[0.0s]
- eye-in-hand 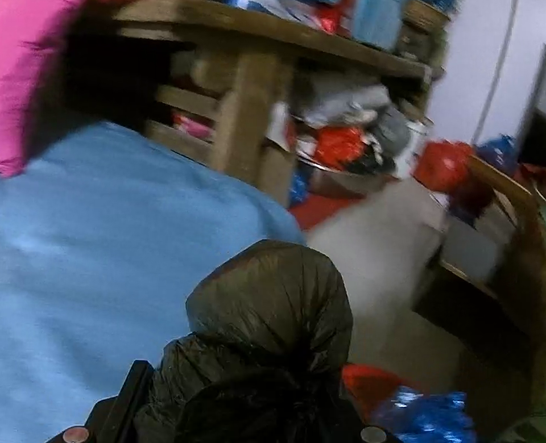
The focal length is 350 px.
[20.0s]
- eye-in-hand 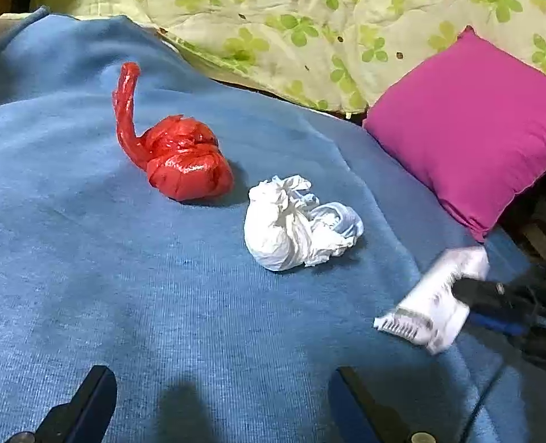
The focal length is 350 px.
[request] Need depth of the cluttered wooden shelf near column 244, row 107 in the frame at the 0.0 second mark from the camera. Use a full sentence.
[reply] The z-distance from the camera to the cluttered wooden shelf near column 244, row 107 in the frame at the 0.0 second mark is 65.5 cm.
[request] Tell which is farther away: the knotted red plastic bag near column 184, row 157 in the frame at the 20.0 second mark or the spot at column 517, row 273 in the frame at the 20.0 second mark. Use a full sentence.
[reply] Between the knotted red plastic bag near column 184, row 157 in the frame at the 20.0 second mark and the spot at column 517, row 273 in the frame at the 20.0 second mark, the one lying at greater depth is the spot at column 517, row 273 in the frame at the 20.0 second mark.
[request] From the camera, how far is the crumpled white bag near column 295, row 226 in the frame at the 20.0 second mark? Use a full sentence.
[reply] The distance from the camera to the crumpled white bag near column 295, row 226 in the frame at the 20.0 second mark is 22.0 cm.
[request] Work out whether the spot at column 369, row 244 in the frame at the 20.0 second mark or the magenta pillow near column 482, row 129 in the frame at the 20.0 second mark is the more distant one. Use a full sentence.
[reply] From the camera's viewpoint, the farther of the spot at column 369, row 244 in the frame at the 20.0 second mark and the magenta pillow near column 482, row 129 in the frame at the 20.0 second mark is the magenta pillow near column 482, row 129 in the frame at the 20.0 second mark.
